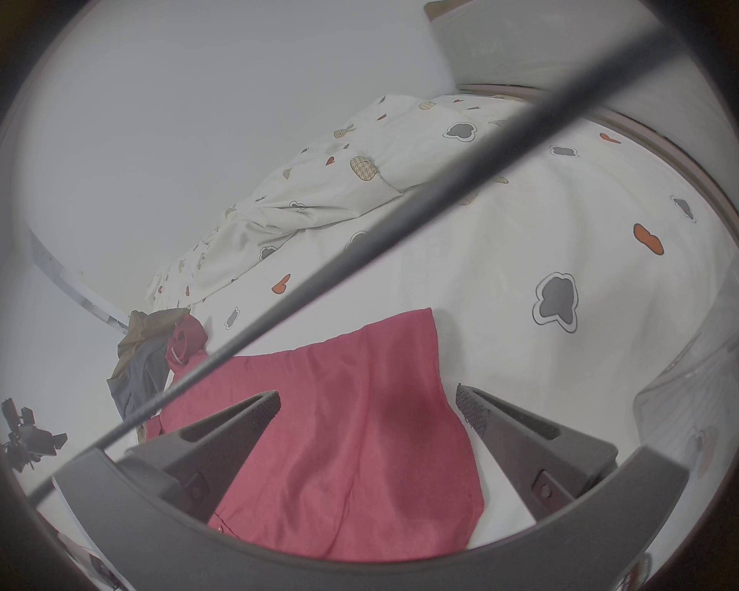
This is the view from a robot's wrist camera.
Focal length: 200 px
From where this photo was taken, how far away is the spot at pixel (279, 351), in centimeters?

Roughly 21.2 cm.

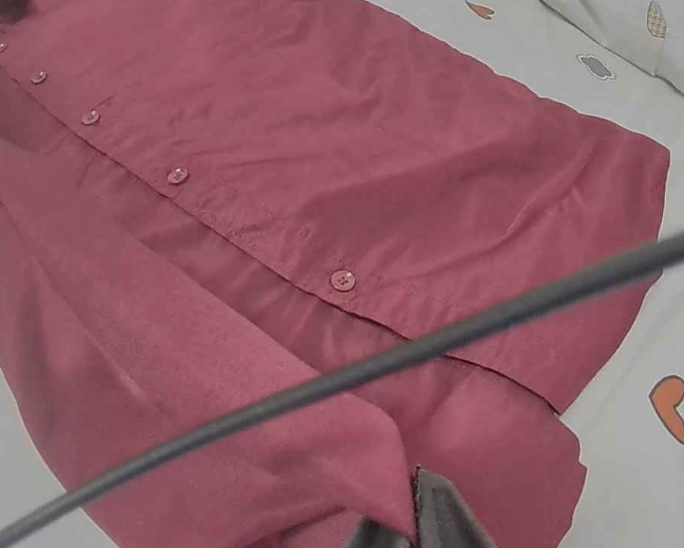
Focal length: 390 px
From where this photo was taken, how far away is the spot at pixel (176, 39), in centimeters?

Roughly 27.9 cm.

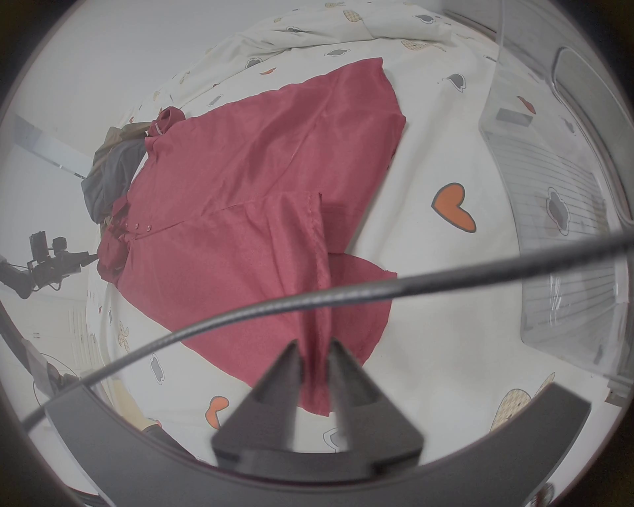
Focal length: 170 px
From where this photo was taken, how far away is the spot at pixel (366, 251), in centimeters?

Roughly 11.5 cm.

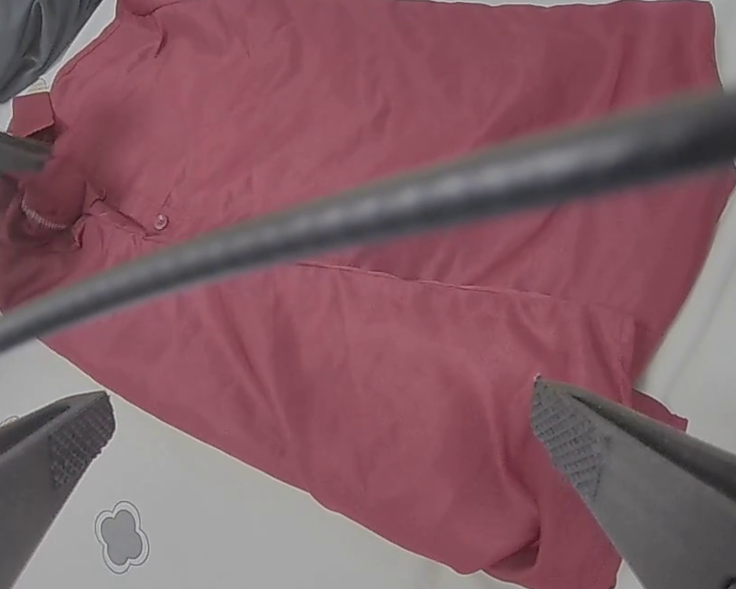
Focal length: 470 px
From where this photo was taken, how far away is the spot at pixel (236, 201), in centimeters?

Roughly 32.3 cm.

